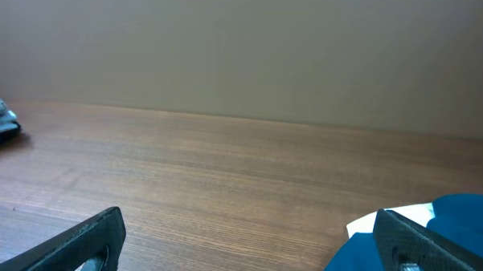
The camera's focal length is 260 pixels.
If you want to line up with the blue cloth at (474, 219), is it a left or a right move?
Right
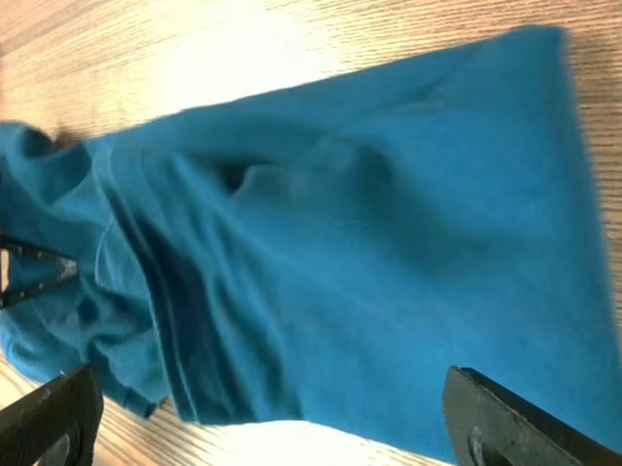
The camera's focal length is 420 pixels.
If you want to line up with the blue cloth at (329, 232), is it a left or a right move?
Right
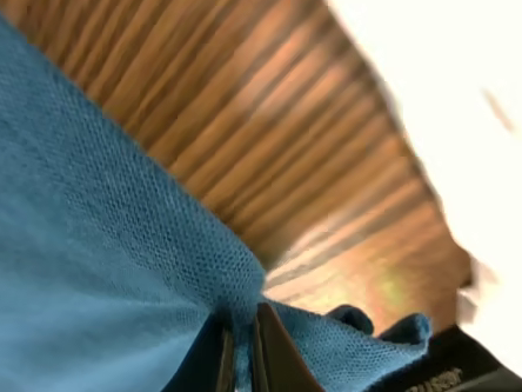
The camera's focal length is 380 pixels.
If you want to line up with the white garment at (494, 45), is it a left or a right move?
Right
